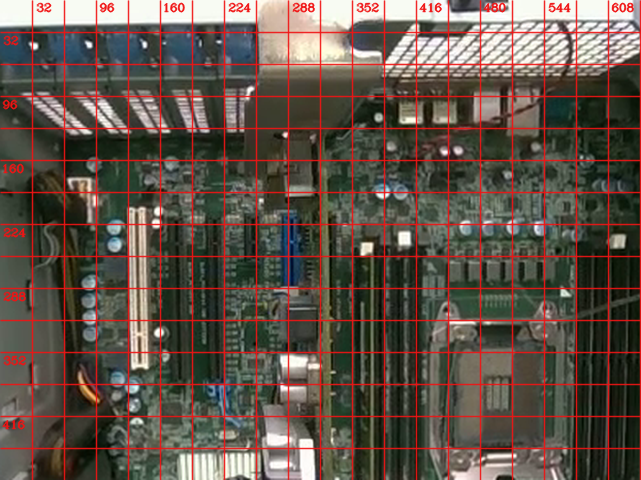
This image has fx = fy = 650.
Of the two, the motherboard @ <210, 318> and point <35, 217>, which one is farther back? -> The motherboard @ <210, 318>.
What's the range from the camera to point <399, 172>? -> 14.4 inches.
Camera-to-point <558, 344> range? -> 14.6 inches.
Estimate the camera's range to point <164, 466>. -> 13.4 inches.
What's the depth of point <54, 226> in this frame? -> 11.9 inches.
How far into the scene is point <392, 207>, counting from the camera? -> 14.3 inches.
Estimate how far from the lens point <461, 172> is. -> 14.4 inches.
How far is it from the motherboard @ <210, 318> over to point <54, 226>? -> 3.8 inches.
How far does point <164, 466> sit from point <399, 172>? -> 8.2 inches.
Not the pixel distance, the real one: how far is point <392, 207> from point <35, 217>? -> 7.3 inches.
